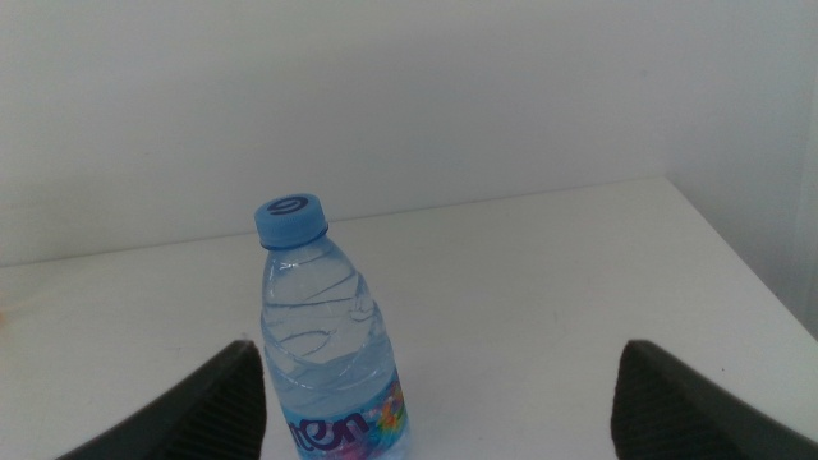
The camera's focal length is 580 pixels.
Prompt: How far are the tips of the gripper jaws from the bottle (cm)? Use a full sentence.
Response: The bottle sits 16.9 centimetres from the gripper's fingertips.

